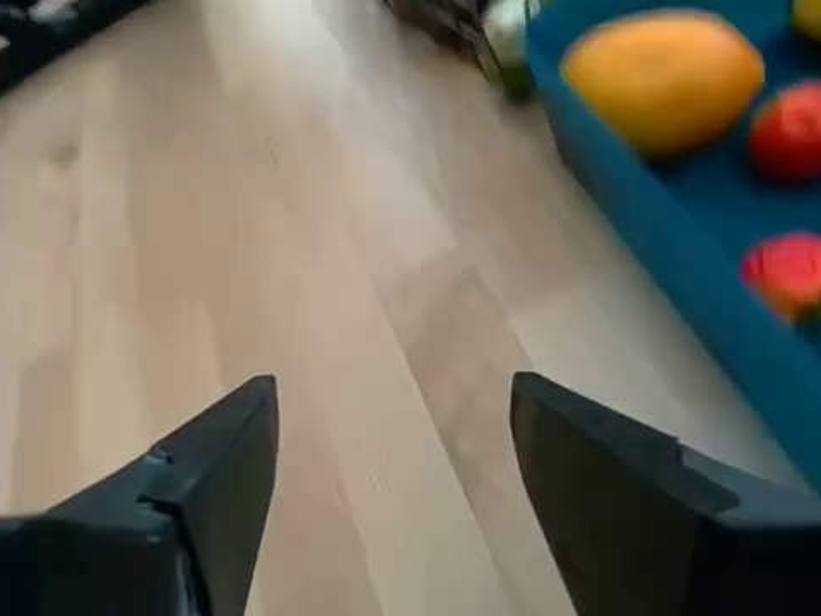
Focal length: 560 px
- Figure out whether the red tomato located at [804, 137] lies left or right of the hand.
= right
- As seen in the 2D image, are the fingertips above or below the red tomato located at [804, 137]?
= below
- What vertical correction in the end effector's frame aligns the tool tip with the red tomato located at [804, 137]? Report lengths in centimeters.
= 4.4 up
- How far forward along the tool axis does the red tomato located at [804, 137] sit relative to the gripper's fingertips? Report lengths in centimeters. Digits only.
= 12.2
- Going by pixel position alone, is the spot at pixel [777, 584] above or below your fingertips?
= below
